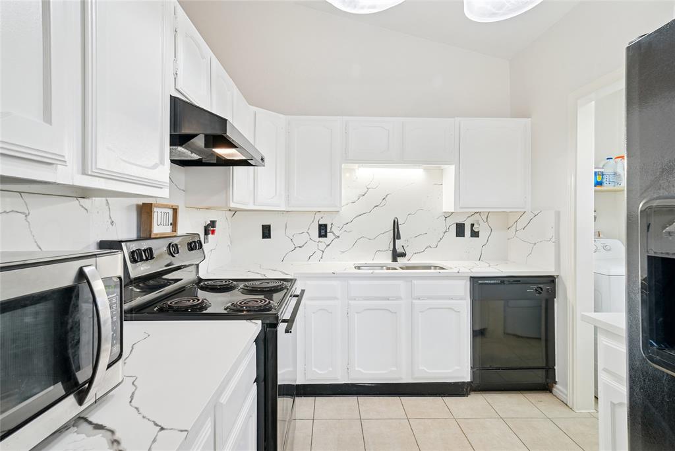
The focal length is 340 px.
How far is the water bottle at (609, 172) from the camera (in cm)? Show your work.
Endpoints: (608, 157), (609, 187)
Physical size ≈ 25.8 cm
Size in pixels = √((609 - 608)² + (187 - 157)²) = 30 px
Depth = focal length × physical size / size in pixels = 340 × 25.8 / 30 = 292.4 cm
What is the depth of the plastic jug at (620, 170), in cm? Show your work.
Endpoints: (619, 155), (621, 186)
Physical size ≈ 27.7 cm
Size in pixels = √((621 - 619)² + (186 - 155)²) = 31 px
Depth = focal length × physical size / size in pixels = 340 × 27.7 / 31 = 303.8 cm
